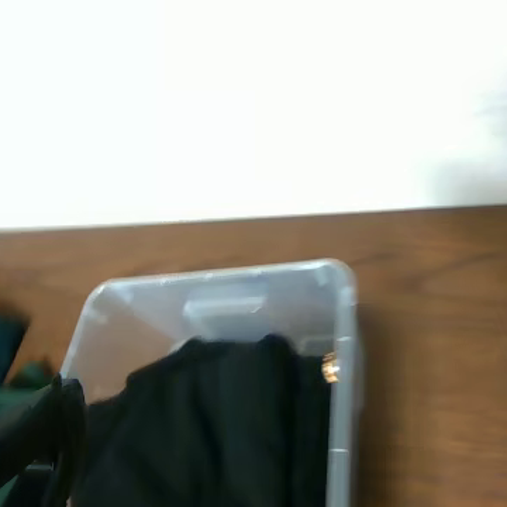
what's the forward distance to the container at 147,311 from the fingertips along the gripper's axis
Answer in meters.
About 0.343 m.
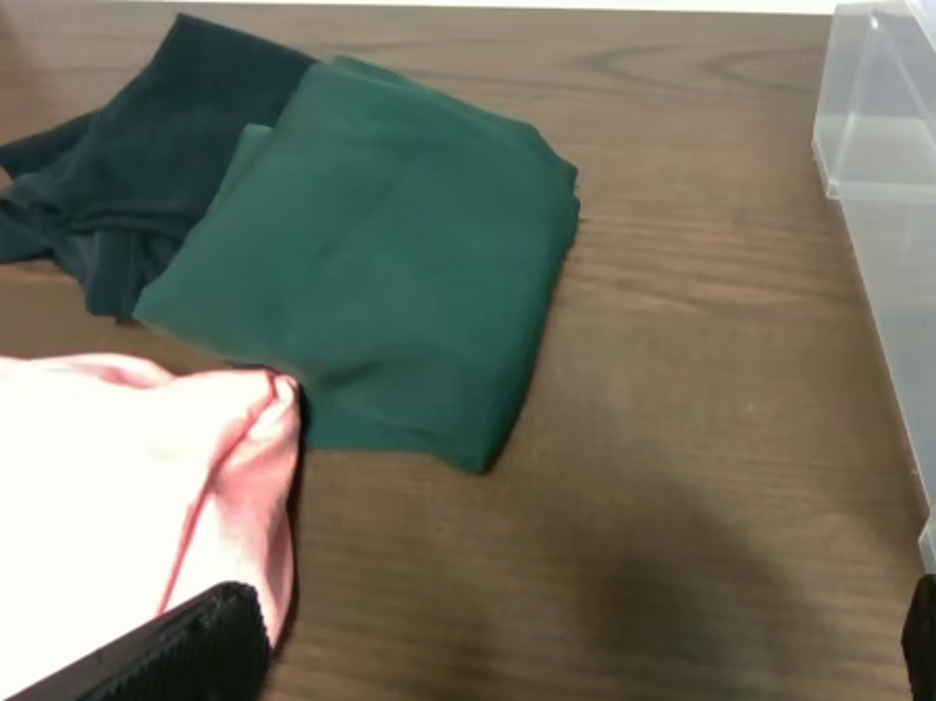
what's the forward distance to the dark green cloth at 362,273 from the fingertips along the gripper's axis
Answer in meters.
About 0.159 m.
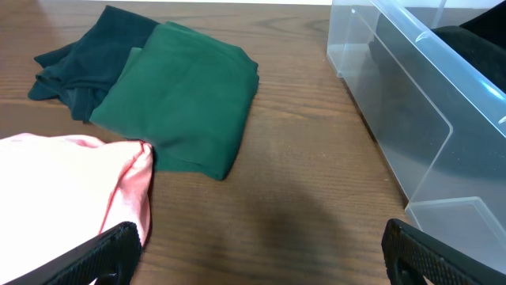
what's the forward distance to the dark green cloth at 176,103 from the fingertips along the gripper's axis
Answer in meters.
About 0.160 m.
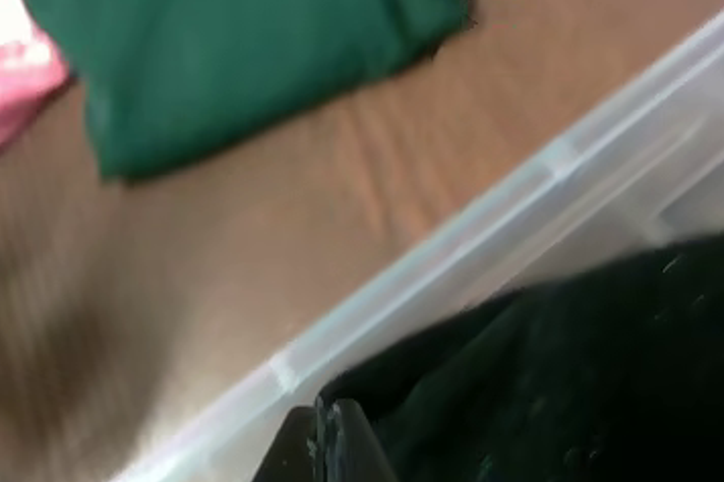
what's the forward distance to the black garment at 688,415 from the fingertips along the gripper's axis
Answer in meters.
About 0.086 m.
